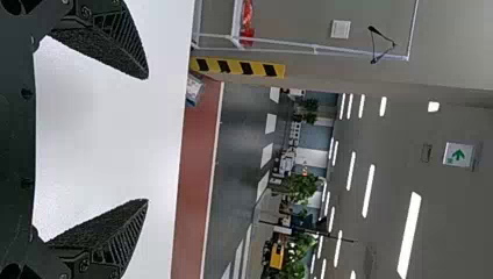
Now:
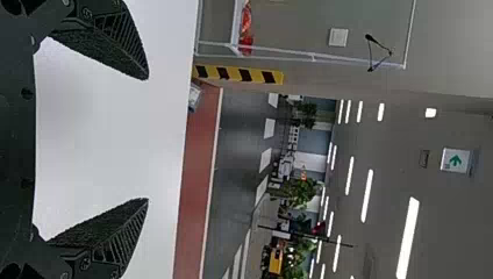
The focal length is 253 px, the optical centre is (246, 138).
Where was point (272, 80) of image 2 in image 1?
[273, 73]
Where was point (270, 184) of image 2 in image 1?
[271, 179]
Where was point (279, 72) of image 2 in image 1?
[280, 65]
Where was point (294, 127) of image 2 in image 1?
[296, 122]
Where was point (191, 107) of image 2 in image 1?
[191, 101]
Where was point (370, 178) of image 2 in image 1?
[371, 173]
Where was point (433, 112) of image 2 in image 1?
[436, 106]
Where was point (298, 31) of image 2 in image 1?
[299, 24]
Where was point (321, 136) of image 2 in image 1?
[322, 132]
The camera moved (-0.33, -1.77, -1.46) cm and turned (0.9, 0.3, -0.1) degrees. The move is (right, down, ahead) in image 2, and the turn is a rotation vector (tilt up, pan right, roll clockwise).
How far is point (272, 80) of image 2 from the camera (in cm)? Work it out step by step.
Match in image 1: (273, 73)
Lens distortion: small
Corrected for the turn = (273, 73) rotated by (-0.9, -0.3, 0.1) degrees = (272, 77)
Parallax in y = 77 - 80 = -3 px, too small to triangulate
Depth: about 196.1 cm
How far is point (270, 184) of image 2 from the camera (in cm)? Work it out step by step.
Match in image 1: (271, 179)
Lens distortion: small
Corrected for the turn = (271, 179) rotated by (-0.9, -0.3, 0.1) degrees = (270, 183)
Parallax in y = 183 - 184 = -1 px, too small to triangulate
Depth: about 901.3 cm
